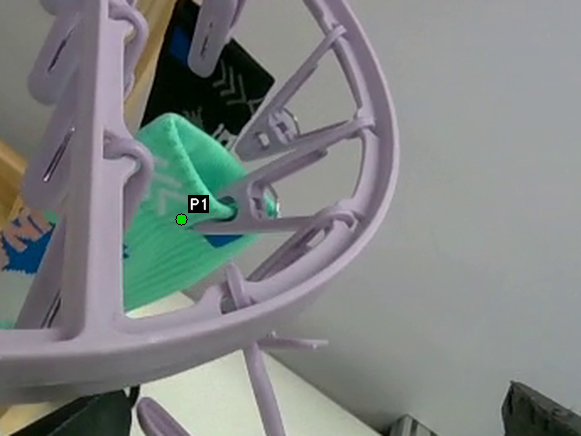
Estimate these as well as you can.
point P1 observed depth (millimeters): 240
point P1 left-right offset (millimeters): left: 47
